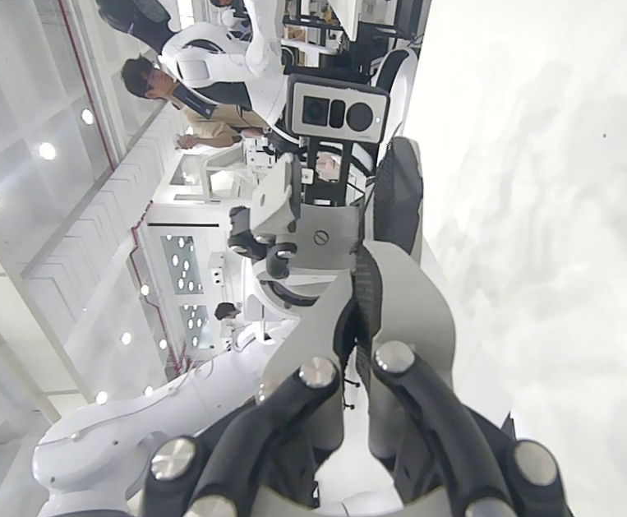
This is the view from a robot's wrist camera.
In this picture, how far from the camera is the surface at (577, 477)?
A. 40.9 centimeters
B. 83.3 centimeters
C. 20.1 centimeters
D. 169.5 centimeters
C
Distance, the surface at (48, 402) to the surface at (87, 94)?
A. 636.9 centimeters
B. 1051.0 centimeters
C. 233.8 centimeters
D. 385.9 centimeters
D
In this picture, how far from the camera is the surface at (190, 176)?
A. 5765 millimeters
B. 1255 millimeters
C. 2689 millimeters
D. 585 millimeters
A
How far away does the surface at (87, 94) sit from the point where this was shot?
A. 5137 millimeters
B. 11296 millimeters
A
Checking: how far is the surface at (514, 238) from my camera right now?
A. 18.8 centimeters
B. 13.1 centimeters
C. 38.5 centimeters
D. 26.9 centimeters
D
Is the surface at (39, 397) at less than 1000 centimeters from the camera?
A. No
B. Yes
B
